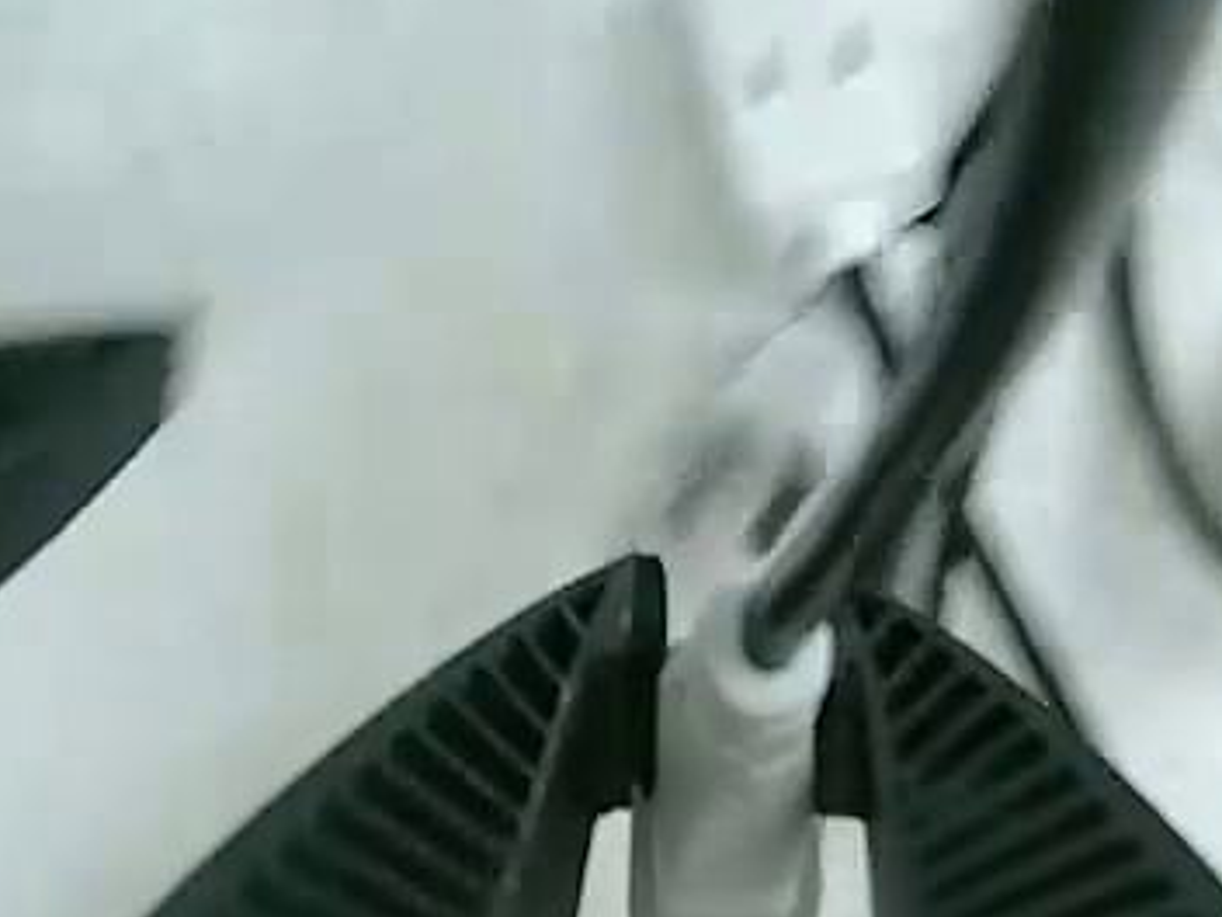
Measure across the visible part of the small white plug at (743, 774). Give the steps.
Physical size ≈ 1.3 cm
Edge pixels: (657, 770), (809, 778)
Apparent size = √((809 − 657)² + (778 − 770)²) = 152 px
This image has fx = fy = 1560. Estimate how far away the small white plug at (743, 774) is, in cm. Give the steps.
Depth = focal length × physical size / apparent size = 1560 × 1.3 / 152 = 13.3 cm
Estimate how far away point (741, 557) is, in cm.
21.4
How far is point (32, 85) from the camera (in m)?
0.251
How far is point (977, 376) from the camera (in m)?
0.081
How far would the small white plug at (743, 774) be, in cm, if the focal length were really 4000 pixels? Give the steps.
Depth = focal length × physical size / apparent size = 4000 × 1.3 / 152 = 34.2 cm
